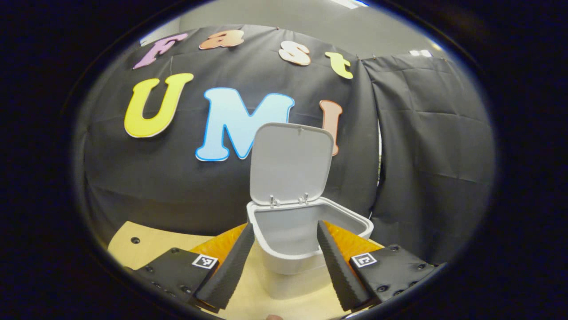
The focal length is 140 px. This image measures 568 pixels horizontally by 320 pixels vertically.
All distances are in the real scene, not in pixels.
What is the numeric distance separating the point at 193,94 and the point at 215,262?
646mm

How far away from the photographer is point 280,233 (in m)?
0.350

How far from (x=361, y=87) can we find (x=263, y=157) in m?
1.140

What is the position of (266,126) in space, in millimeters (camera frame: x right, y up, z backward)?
(-39, 99, -312)

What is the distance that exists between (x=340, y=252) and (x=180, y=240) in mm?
661

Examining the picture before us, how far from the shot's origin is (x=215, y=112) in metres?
0.474

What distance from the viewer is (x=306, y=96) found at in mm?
691

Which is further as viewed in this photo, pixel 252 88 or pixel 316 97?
pixel 316 97

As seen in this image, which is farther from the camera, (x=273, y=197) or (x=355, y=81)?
(x=355, y=81)

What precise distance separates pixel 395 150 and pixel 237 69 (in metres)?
1.105

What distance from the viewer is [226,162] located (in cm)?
52.4

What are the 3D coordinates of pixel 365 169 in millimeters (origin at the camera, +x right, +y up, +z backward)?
(552, -33, -838)

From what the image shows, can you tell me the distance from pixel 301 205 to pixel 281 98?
1.748ft

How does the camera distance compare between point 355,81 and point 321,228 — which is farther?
point 355,81

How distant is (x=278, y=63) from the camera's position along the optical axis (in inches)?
23.21

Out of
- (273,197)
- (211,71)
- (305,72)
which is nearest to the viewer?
(273,197)

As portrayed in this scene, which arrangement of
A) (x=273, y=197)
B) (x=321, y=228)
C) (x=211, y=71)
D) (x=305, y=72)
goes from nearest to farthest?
(x=321, y=228) → (x=273, y=197) → (x=211, y=71) → (x=305, y=72)

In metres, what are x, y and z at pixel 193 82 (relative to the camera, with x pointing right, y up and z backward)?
(-0.390, 0.406, -0.425)

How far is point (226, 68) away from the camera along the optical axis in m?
0.474

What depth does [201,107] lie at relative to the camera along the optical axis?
460 millimetres

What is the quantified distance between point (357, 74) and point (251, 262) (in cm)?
162.9

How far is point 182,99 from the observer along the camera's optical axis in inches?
16.48

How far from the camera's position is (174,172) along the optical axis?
1.458ft
